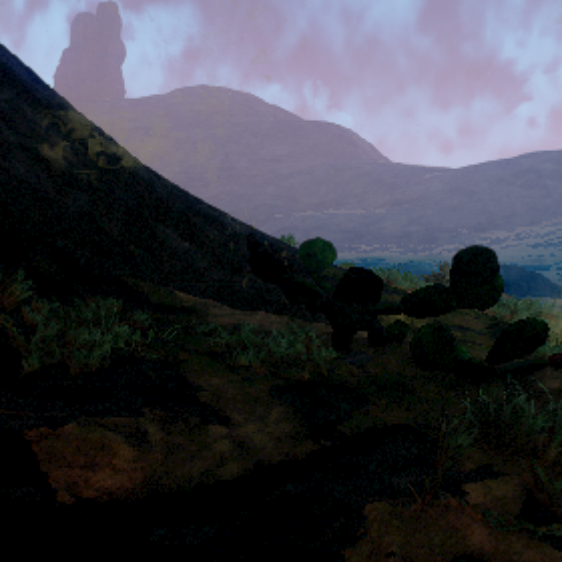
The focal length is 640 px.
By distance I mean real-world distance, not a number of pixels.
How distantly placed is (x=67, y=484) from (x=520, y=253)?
3041 inches

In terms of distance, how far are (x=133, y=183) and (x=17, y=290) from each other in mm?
2491

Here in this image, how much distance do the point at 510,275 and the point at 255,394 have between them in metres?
45.3

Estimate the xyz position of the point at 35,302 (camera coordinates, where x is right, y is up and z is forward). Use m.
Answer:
(-1.04, -0.09, 2.59)

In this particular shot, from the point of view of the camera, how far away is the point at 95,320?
2.56 metres

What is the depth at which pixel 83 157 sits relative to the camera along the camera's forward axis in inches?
179

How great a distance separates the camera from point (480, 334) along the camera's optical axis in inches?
208

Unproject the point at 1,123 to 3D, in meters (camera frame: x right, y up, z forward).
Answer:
(-1.81, 1.02, 3.98)

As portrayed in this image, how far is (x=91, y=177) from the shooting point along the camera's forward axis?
4.42 meters

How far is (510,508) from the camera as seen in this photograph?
1.67 meters

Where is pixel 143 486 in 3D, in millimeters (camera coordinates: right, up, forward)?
(-371, -550, 1671)

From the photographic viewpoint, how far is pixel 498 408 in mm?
2000

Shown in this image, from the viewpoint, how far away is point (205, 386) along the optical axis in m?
2.23

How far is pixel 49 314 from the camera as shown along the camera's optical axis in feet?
8.00

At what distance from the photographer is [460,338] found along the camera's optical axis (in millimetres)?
5008
